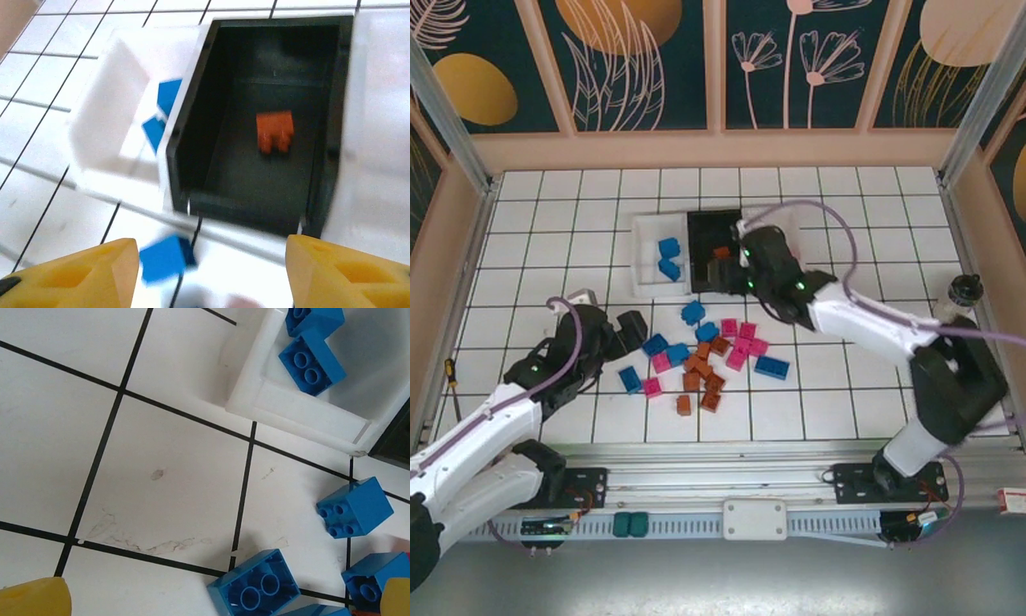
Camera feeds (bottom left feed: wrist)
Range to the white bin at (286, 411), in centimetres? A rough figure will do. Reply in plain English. The camera is separated from the white bin at (286, 411) by 21 cm.
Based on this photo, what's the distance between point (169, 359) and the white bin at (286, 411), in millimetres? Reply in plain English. Between point (169, 359) and the white bin at (286, 411), the distance is 93 mm.
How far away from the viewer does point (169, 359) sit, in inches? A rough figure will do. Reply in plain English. The depth of point (169, 359) is 9 in.
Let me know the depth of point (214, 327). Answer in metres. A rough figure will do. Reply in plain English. Relative to the camera, point (214, 327) sits at a depth of 0.26 m.
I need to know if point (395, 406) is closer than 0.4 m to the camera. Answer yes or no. Yes
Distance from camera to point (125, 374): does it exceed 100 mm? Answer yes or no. Yes
